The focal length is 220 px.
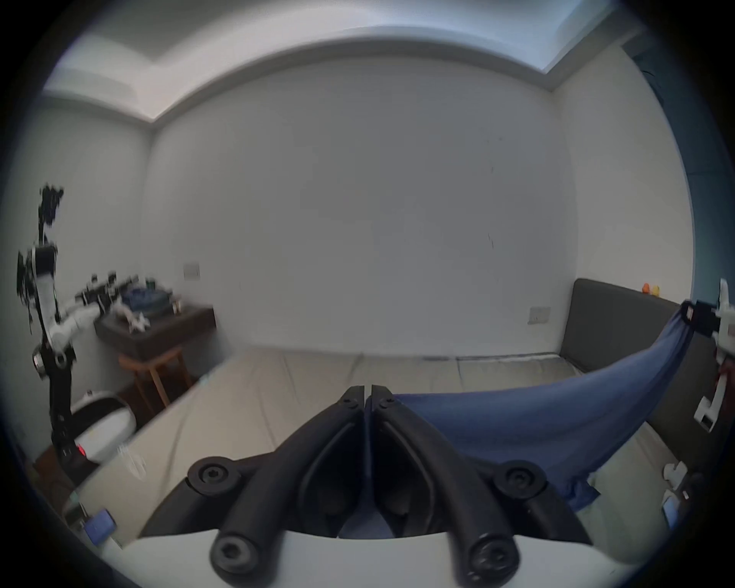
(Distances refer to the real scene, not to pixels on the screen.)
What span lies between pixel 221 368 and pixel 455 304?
122.8 centimetres

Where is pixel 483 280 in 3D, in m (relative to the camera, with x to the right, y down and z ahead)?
(0.587, -0.076, 1.008)

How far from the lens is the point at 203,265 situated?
3.666ft

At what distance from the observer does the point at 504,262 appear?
0.98 metres

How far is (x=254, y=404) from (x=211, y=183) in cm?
126.6

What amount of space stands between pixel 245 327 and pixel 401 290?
0.94 m

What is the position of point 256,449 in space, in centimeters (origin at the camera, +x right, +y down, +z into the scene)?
(-33.2, 46.3, 48.7)

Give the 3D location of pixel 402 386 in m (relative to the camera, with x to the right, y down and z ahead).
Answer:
(0.148, 0.388, 0.862)

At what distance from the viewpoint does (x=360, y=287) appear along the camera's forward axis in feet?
3.49

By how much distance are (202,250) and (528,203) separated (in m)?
1.94

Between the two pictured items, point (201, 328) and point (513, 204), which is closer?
point (513, 204)

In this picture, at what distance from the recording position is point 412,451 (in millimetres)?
61

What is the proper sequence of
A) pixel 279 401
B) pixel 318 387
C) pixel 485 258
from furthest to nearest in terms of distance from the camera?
pixel 485 258
pixel 318 387
pixel 279 401

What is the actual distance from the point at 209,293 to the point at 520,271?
1839mm

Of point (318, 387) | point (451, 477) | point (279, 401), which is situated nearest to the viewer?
point (451, 477)

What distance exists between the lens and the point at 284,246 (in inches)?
41.41

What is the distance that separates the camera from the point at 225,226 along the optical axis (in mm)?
1054

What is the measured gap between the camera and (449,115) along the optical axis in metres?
0.85

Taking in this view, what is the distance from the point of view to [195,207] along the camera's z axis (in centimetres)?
104.2

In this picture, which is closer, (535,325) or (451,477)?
(451,477)

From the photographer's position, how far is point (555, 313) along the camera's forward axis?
3.274 feet

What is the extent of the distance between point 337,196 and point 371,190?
0.563ft

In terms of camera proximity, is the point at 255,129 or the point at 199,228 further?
the point at 199,228
